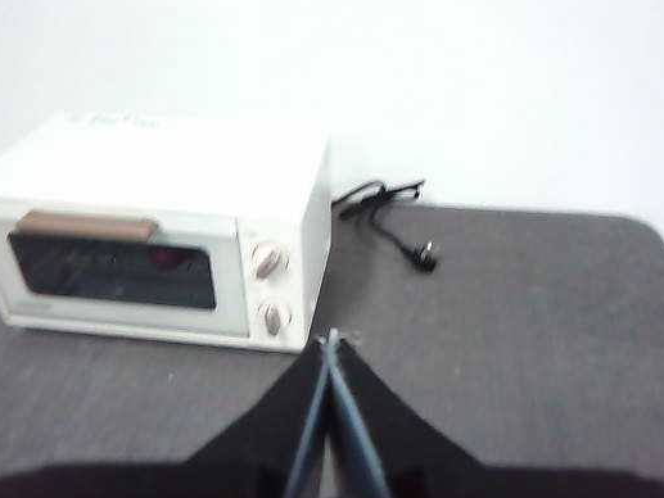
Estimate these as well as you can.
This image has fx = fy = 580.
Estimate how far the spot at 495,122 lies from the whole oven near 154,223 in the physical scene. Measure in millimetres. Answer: 522
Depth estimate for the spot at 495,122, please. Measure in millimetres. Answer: 845
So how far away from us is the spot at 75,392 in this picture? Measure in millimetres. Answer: 630
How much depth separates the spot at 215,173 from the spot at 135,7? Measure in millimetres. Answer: 188
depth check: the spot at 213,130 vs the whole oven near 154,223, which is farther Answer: spot at 213,130
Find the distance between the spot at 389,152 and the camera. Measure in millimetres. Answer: 890
